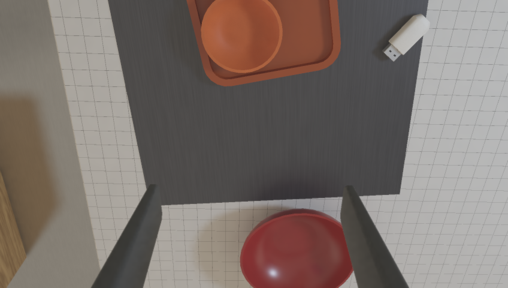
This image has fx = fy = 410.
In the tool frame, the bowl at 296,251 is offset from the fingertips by 61 millimetres right, 315 millimetres down and 302 millimetres forward.
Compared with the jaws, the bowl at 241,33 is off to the left.
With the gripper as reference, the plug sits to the right.
